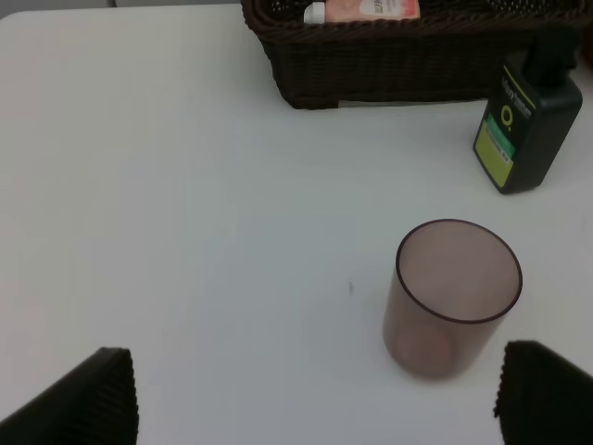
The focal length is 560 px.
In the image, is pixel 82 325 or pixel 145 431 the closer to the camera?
pixel 145 431

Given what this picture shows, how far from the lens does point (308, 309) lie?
0.401m

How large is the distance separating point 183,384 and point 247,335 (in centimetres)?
5.2

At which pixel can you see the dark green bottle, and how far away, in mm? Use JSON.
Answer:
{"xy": [528, 129], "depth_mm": 409}

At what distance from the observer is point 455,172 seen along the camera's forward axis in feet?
1.603

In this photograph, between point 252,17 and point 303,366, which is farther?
point 252,17

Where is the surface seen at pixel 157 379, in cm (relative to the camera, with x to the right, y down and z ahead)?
(-8.9, 10.4, 36.6)

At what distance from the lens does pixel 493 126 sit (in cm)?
45.2

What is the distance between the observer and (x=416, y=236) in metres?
0.333

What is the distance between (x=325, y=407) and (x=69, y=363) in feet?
0.556

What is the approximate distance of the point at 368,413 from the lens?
353mm

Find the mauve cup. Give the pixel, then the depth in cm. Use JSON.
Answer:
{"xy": [454, 297], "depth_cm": 36.9}

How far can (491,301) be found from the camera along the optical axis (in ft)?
1.110

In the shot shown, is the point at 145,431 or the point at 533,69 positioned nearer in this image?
the point at 145,431

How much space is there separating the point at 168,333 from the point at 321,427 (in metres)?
0.121

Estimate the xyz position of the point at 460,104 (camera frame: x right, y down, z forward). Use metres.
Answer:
(0.160, -0.111, 0.547)

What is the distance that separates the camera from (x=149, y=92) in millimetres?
554

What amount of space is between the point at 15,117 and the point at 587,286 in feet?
1.662

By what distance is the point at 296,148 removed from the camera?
19.92 inches
